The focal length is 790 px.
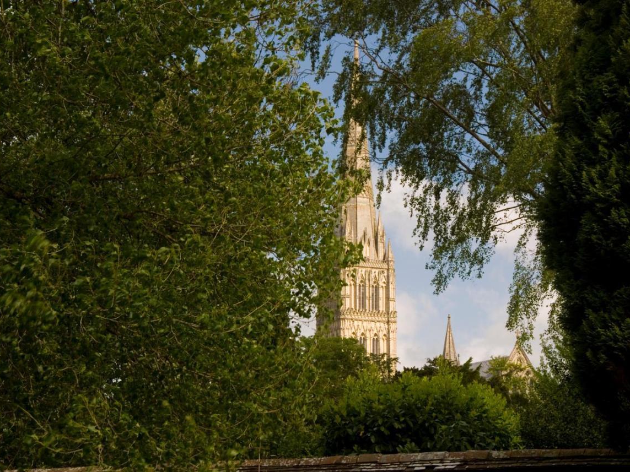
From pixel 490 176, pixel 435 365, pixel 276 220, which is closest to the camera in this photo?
pixel 276 220

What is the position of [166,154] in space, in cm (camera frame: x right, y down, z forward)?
(-179, -99, 956)

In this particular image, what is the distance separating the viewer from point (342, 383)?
1984 inches

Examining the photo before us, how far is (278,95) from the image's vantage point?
10689 millimetres

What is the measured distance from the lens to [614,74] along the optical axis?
1205 centimetres

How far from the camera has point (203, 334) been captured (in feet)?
28.9

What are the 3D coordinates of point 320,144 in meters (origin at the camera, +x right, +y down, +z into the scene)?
(0.08, -1.37, 11.77)

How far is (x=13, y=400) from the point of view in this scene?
9354 millimetres

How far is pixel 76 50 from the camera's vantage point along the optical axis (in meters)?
8.82

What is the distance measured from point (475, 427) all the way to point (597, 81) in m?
6.43

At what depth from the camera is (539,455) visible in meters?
11.4

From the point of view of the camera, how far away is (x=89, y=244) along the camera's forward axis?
8.26 m

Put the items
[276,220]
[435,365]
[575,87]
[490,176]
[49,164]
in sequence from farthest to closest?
[435,365] → [490,176] → [575,87] → [276,220] → [49,164]

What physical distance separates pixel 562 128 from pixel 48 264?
8692 mm

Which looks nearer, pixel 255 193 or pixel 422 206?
pixel 255 193

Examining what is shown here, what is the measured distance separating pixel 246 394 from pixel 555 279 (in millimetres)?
5499

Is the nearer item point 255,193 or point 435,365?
point 255,193

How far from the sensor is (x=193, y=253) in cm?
916

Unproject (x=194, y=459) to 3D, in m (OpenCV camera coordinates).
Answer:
(-1.40, 2.61, 9.23)

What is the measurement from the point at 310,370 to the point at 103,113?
4.36 m

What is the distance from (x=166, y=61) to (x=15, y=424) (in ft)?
15.5

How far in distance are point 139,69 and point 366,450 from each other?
843cm

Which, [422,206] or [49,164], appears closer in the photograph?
[49,164]
